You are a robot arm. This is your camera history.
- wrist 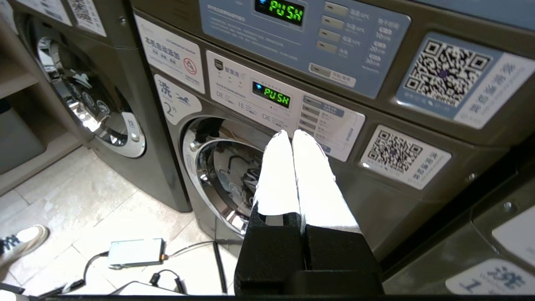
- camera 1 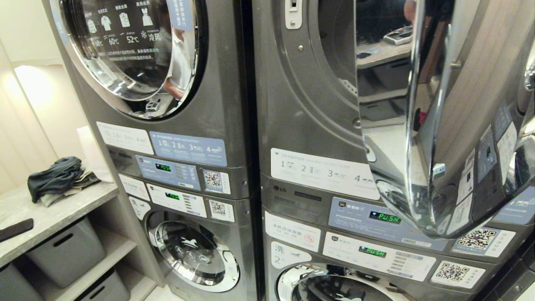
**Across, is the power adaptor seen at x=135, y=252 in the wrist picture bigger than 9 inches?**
No.

